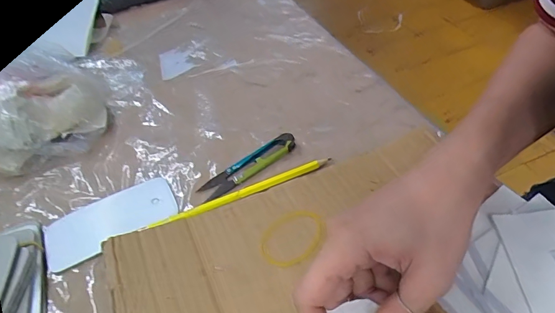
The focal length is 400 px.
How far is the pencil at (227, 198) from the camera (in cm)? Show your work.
Edges: (151, 227), (330, 158)
Physical size across the line of sight ≈ 15.9 cm
Size in the image = √((330 - 151)² + (227 - 158)²) = 192 px
Depth = focal length × physical size / size in the image = 400 × 15.9 / 192 = 33.1 cm
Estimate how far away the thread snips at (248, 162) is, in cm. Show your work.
Edges: (204, 201), (295, 142)
Physical size across the line of sight ≈ 9.5 cm
Size in the image = √((295 - 204)² + (201 - 142)²) = 108 px
Depth = focal length × physical size / size in the image = 400 × 9.5 / 108 = 35.2 cm
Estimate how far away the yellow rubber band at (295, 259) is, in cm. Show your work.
Edges: (261, 239), (322, 239)
Physical size across the line of sight ≈ 4.6 cm
Size in the image = 322 - 261 = 61 px
Depth = focal length × physical size / size in the image = 400 × 4.6 / 61 = 30.2 cm
